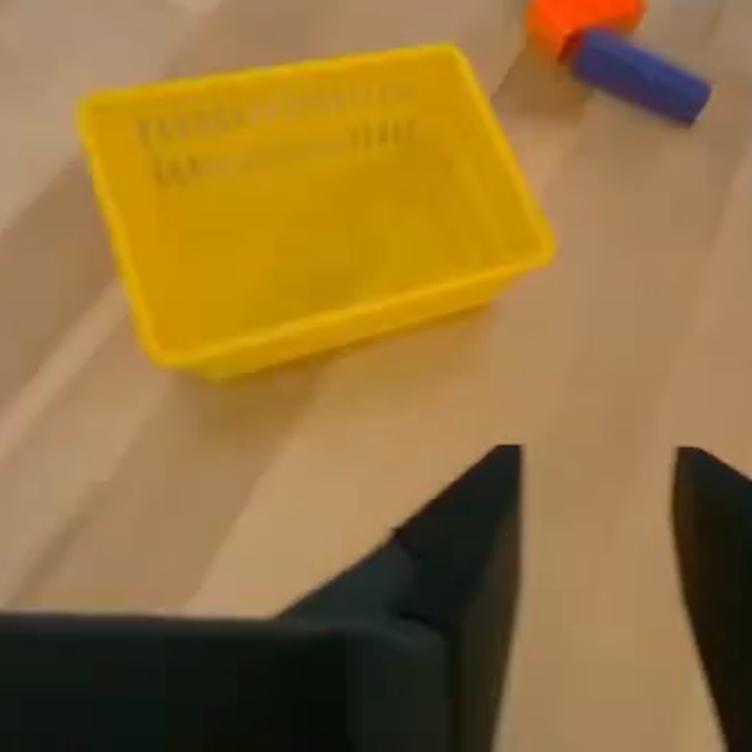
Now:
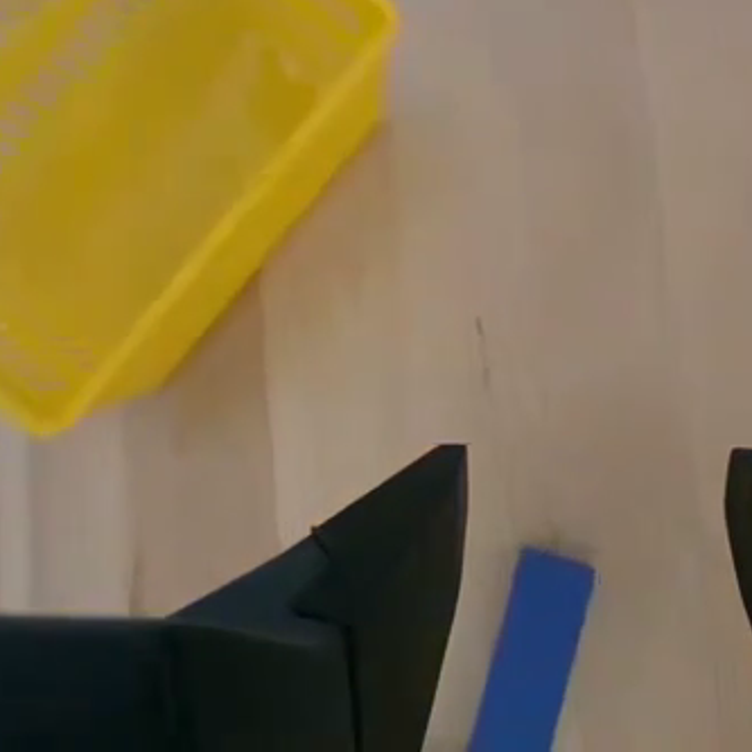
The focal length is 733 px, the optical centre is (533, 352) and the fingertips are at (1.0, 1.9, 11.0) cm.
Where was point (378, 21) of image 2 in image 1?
[527, 249]
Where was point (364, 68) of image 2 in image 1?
[503, 271]
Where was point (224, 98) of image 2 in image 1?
[382, 231]
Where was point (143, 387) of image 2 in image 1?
[219, 375]
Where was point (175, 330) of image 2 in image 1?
[275, 351]
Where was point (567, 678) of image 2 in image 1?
out of view
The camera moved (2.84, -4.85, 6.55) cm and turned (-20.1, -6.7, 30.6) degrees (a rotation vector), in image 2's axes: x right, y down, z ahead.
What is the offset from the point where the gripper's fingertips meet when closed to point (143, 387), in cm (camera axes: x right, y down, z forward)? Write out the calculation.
Same point in image 1: (219, 375)
Lens distortion: small
Corrected for the turn = (219, 375) rotated by (20.1, 6.7, -30.6) degrees = (297, 261)
Shift in x = 297 − 143 = 154 px
Pixels from centre = 297 − 533 = -236 px
Depth = (focal length × move right − pixels from centre × move ahead) ÷ shift = (733 × 2.84 − (-236) × 6.55) ÷ 154 = (2081.72 − (-1545.8)) ÷ 154 = 3627.52 ÷ 154 = 23.6 cm
Right of the camera = (x − centre x) × depth ÷ focal length = (143 − 533) × 23.6 ÷ 733 = -12.6 cm
Down from the camera = (y − centre y) × depth ÷ focal length = (387 − 352) × 23.6 ÷ 733 = 1.1 cm
From the fingertips = (right, down, depth) − fingertips = (-12.6, 1.1, 23.6) − (1.0, 1.9, 11.0) = (-13.6, -0.8, 12.6) cm
Between the fingers? no
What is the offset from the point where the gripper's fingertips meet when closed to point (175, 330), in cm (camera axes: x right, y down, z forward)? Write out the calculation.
Same point in image 1: (275, 351)
Lens distortion: small
Corrected for the turn = (275, 351) rotated by (20.1, 6.7, -30.6) degrees = (326, 213)
Shift in x = 326 − 175 = 151 px
Pixels from centre = 326 − 533 = -207 px
Depth = (focal length × move right − pixels from centre × move ahead) ÷ shift = (733 × 2.84 − (-207) × 6.55) ÷ 151 = (2081.72 − (-1355.85)) ÷ 151 = 3437.57 ÷ 151 = 22.8 cm
Right of the camera = (x − centre x) × depth ÷ focal length = (175 − 533) × 22.8 ÷ 733 = -11.1 cm
Down from the camera = (y − centre y) × depth ÷ focal length = (330 − 352) × 22.8 ÷ 733 = -0.7 cm
From the fingertips = (right, down, depth) − fingertips = (-11.1, -0.7, 22.8) − (1.0, 1.9, 11.0) = (-12.1, -2.6, 11.8) cm
Between the fingers? no
